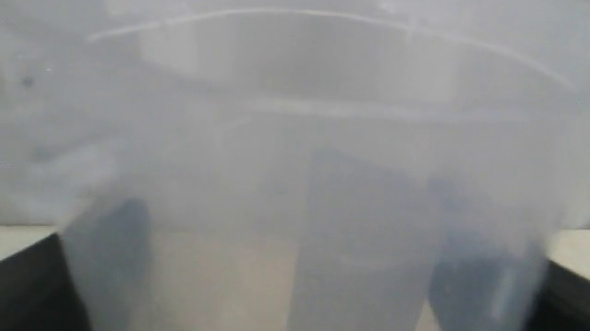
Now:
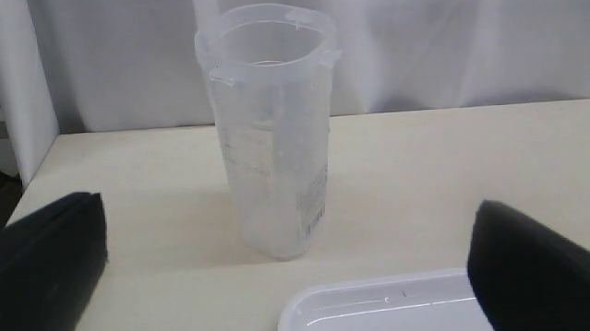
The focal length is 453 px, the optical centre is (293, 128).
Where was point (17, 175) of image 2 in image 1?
out of view
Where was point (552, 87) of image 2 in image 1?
out of view
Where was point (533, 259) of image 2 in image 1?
on the gripper
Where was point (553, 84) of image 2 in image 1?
out of view
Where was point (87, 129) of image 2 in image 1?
out of view
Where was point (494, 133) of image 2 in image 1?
out of view
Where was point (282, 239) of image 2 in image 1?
out of view
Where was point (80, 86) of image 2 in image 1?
out of view
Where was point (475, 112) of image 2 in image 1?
out of view
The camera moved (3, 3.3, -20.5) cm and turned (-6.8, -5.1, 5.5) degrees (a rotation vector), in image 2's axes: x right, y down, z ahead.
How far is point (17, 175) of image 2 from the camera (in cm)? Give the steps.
Match in image 1: out of view, so can't triangulate
Estimated depth: about 42.4 cm
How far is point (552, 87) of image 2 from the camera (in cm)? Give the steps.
Match in image 1: out of view, so can't triangulate
Estimated depth: about 48.3 cm
